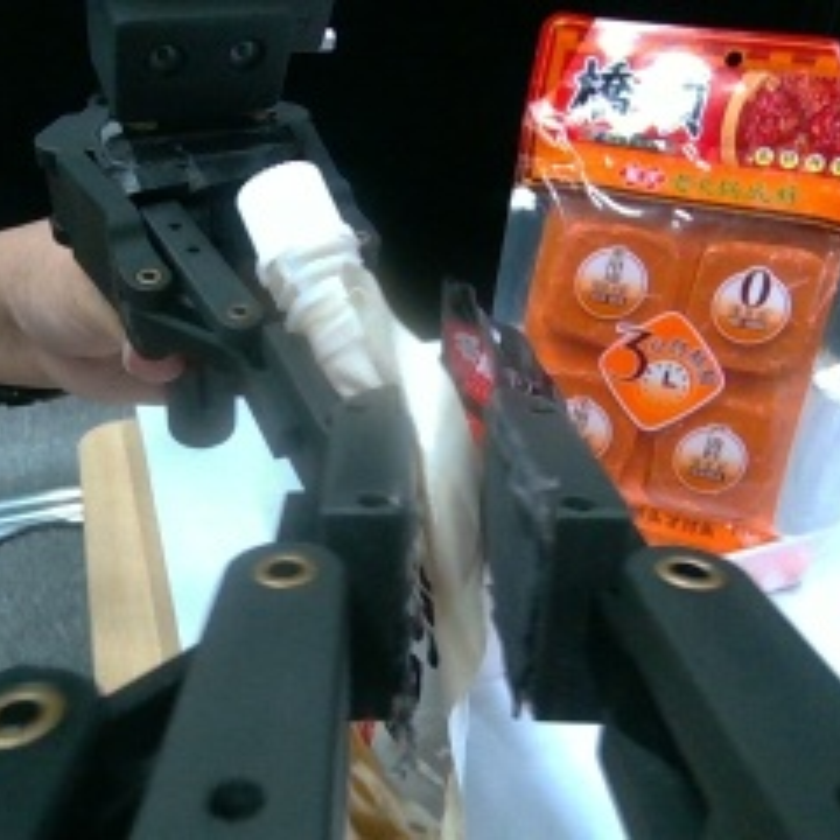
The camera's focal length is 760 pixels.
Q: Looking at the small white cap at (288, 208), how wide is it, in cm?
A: Somewhere near 1.6 centimeters.
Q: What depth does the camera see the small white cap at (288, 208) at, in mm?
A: 139 millimeters from the camera.
